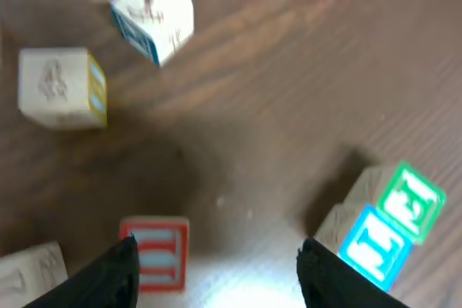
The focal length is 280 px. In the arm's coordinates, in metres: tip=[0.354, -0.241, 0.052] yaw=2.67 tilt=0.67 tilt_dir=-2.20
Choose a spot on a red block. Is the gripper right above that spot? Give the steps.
Red block: pixel (156, 255)
Spot straight below the gripper: (204, 237)
Offset right in the picture ≈ -0.023 m
Offset up in the picture ≈ -0.005 m
Picture right, in the arm's axes = (cos(yaw), sin(yaw)) = (cos(2.67), sin(2.67)) = (-0.891, 0.454)
Picture up, in the arm's axes = (-sin(yaw), cos(yaw)) = (-0.454, -0.891)
Move = offset right × picture right + offset up × picture up = -0.023 × (-0.891, 0.454) + (-0.005) × (-0.454, -0.891) = (0.023, -0.006) m
Target = tip + move = (0.354, -0.241) + (0.023, -0.006) = (0.377, -0.247) m
Distance to move = √(0.023² + (-0.006)²) = 0.024 m
Lined up (within 0.02 m)? 0.024 ≥ 0.02, so no
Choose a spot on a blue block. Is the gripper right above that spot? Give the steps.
Blue block: pixel (374, 251)
Spot straight below the gripper: (204, 237)
Offset right in the picture ≈ 0.079 m
Offset up in the picture ≈ -0.005 m
Picture right, in the arm's axes = (cos(yaw), sin(yaw)) = (cos(2.67), sin(2.67)) = (-0.891, 0.454)
Picture up, in the arm's axes = (-sin(yaw), cos(yaw)) = (-0.454, -0.891)
Move = offset right × picture right + offset up × picture up = 0.079 × (-0.891, 0.454) + (-0.005) × (-0.454, -0.891) = (-0.068, 0.040) m
Target = tip + move = (0.354, -0.241) + (-0.068, 0.040) = (0.286, -0.201) m
Distance to move = √((-0.068)² + 0.040²) = 0.079 m
Lined up (within 0.02 m)? 0.079 ≥ 0.02, so no
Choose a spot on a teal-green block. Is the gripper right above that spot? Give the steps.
Teal-green block: pixel (410, 198)
Spot straight below the gripper: (204, 237)
Offset right in the picture ≈ 0.100 m
Offset up in the picture ≈ 0.020 m
Picture right, in the arm's axes = (cos(yaw), sin(yaw)) = (cos(2.67), sin(2.67)) = (-0.891, 0.454)
Picture up, in the arm's axes = (-sin(yaw), cos(yaw)) = (-0.454, -0.891)
Move = offset right × picture right + offset up × picture up = 0.100 × (-0.891, 0.454) + 0.020 × (-0.454, -0.891) = (-0.098, 0.028) m
Target = tip + move = (0.354, -0.241) + (-0.098, 0.028) = (0.256, -0.213) m
Distance to move = √((-0.098)² + 0.028²) = 0.102 m
Lined up (within 0.02 m)? 0.102 ≥ 0.02, so no
